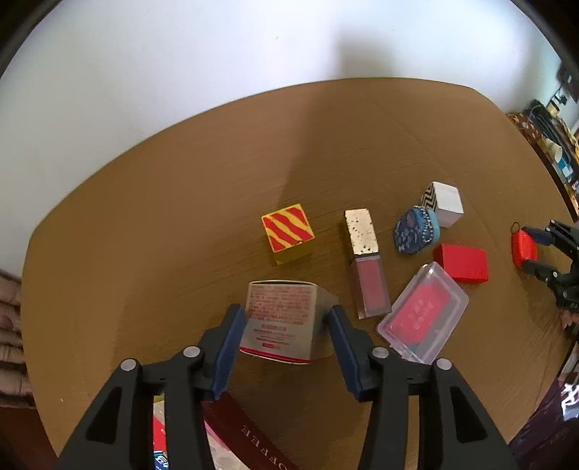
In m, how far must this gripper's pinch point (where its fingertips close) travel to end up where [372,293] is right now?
0.09

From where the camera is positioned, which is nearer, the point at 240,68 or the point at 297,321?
the point at 297,321

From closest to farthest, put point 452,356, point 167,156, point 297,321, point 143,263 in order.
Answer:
point 297,321 → point 452,356 → point 143,263 → point 167,156

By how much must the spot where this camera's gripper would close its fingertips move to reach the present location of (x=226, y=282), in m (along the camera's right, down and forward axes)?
(-0.058, -0.002, 0.077)

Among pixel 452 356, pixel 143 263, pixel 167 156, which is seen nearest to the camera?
pixel 452 356

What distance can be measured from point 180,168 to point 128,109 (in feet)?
0.46

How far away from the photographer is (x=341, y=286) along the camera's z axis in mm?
206

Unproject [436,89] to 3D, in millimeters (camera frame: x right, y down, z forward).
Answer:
(335, -355, 318)

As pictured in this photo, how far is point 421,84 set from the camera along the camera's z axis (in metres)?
0.32

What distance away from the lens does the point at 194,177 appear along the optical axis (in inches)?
9.87

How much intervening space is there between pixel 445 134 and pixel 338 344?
1.229 ft

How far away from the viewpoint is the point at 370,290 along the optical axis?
0.18 m

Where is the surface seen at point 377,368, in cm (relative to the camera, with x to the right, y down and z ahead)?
(3.4, 4.6, 7.0)

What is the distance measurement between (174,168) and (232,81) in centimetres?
15.9

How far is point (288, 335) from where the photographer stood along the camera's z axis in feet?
0.37

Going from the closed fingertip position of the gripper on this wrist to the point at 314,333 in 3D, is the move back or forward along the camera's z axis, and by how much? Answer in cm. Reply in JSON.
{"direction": "back", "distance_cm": 2.1}

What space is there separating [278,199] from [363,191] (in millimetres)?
95

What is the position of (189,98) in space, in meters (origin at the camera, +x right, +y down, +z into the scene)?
(-0.146, -0.224, 0.255)

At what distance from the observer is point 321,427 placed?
0.519 ft

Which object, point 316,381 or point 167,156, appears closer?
point 316,381

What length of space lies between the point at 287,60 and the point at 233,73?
85 millimetres

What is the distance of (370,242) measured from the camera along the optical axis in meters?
0.20

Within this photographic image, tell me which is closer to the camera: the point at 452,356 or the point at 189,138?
the point at 452,356

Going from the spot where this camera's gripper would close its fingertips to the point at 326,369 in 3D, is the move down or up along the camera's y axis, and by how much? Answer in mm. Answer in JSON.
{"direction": "down", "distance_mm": 77}

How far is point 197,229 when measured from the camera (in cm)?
22.6

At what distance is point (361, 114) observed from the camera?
0.28m

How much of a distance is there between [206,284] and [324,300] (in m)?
0.13
